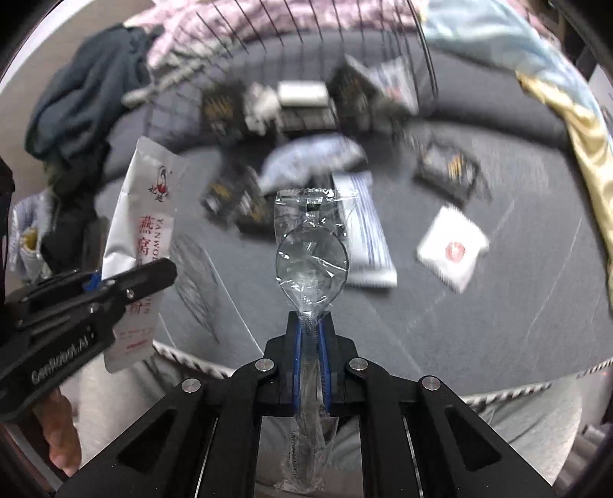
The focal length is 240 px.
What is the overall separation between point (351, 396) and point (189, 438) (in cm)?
5.1

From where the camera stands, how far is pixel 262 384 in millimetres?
70

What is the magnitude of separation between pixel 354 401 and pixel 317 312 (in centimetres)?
5.0

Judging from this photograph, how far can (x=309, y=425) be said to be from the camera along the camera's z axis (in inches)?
3.80

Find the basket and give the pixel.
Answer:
(307, 69)

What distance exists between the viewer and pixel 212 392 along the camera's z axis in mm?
64

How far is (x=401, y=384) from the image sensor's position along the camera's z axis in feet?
0.218

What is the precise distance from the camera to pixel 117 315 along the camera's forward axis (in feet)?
0.366

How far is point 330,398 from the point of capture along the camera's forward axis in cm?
6.7

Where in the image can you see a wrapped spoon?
[311, 257]

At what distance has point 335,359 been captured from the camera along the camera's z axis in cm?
8.3

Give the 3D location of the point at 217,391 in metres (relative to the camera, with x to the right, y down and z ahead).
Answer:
(-0.029, 0.044, 0.065)

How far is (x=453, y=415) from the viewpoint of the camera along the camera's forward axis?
5.1 cm

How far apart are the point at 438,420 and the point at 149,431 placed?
8.4 centimetres

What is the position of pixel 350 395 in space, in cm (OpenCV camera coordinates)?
(1.5, 4.5, 6.6)

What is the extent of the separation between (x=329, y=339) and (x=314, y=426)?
0.051 meters
